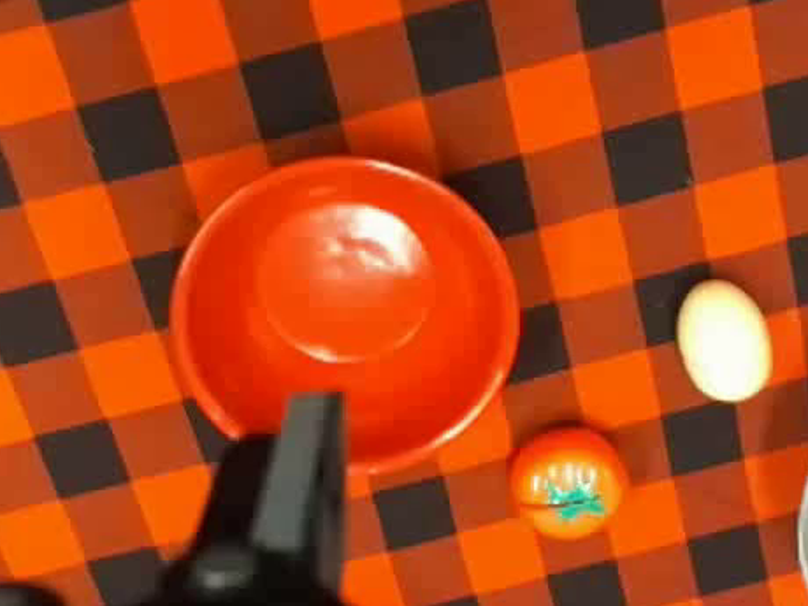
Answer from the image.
Prompt: Please report the distance between the lens and the tomato plush toy. Report lengths in centimetres. Use a full sentence.
Response: The z-distance from the camera to the tomato plush toy is 66.5 cm.

Prompt: How wide should I open the fingers to get around the tomato plush toy, in centimetres? Use a full sentence.
Response: For the tomato plush toy, the width is 5.9 cm.

Prompt: Find the depth of the red bowl. Report lengths in centimetres. Use a full sentence.
Response: In camera coordinates, the red bowl has a depth of 66.0 cm.

